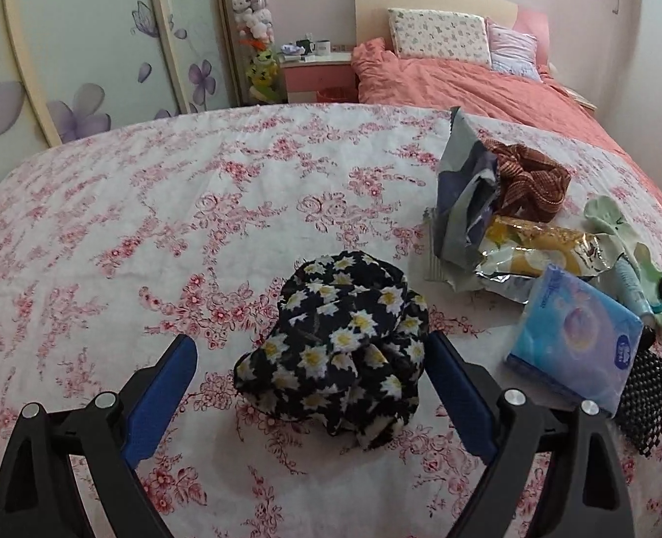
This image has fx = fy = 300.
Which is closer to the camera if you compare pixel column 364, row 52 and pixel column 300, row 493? pixel column 300, row 493
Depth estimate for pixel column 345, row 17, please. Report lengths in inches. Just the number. 59.4
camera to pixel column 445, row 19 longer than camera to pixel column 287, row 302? yes
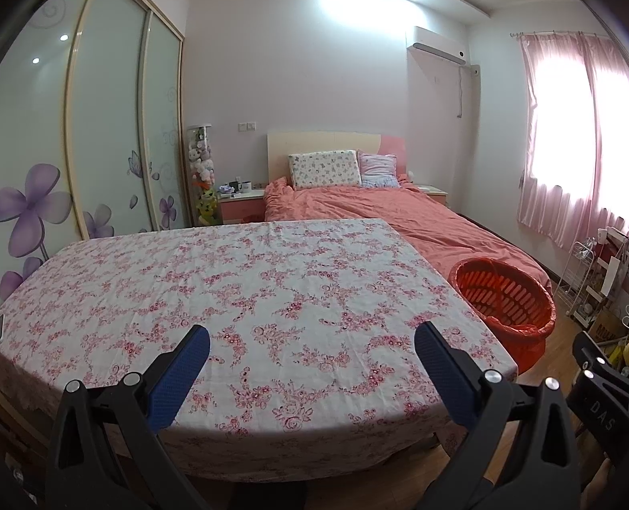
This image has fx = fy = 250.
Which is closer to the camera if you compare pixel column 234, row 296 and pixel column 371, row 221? pixel column 234, row 296
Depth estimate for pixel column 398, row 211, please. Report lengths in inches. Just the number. 69.1
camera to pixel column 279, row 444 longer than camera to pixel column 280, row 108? no
